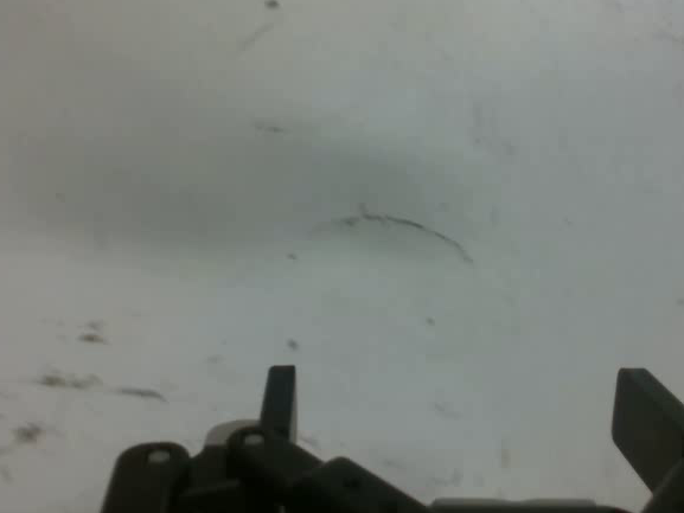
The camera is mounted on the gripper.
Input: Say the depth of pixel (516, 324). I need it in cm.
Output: About 30.0 centimeters
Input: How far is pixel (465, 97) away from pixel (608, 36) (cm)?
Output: About 6.4 centimeters
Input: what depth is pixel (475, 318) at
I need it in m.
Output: About 0.299 meters
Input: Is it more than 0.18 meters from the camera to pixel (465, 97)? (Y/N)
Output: Y
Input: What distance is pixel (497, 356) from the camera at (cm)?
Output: About 30.0 centimeters
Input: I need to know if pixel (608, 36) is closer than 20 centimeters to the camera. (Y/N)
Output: N
